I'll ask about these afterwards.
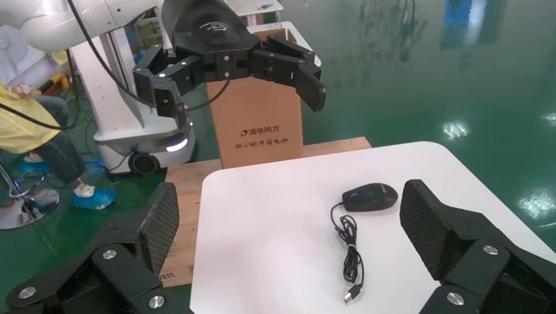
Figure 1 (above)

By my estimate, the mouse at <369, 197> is 0.68 metres from the camera.
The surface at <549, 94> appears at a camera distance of 2.45 metres.
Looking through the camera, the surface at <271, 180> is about 0.78 metres away.
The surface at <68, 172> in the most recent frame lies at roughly 1.91 metres from the camera.
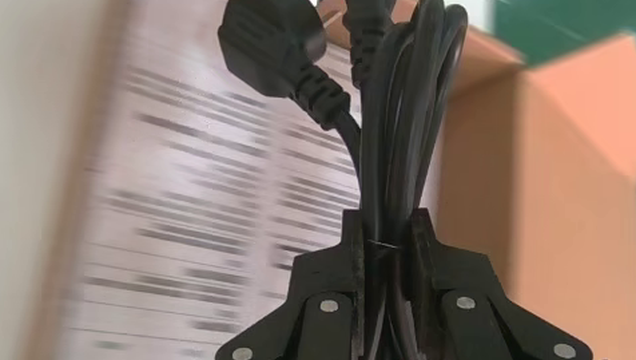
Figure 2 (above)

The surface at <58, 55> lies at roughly 0.22 metres from the camera.
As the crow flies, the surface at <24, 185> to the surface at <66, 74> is 0.04 metres.
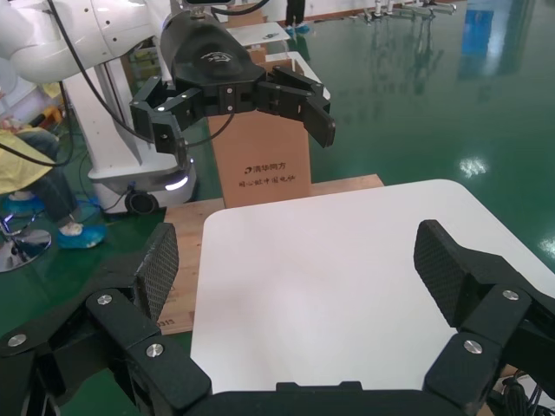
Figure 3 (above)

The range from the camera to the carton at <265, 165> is 1.52 metres.
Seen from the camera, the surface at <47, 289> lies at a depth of 1.87 metres.
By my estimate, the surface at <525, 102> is 2.74 metres from the camera.
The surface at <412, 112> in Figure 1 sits 2.36 metres from the camera.
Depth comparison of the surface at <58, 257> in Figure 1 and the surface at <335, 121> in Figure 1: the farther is the surface at <335, 121> in Figure 1.
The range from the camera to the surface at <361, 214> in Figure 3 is 0.79 metres.
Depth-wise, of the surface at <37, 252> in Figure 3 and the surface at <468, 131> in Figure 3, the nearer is the surface at <37, 252> in Figure 3.
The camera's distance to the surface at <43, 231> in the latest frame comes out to 2.18 metres.
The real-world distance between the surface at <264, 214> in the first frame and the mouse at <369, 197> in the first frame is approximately 0.21 metres.
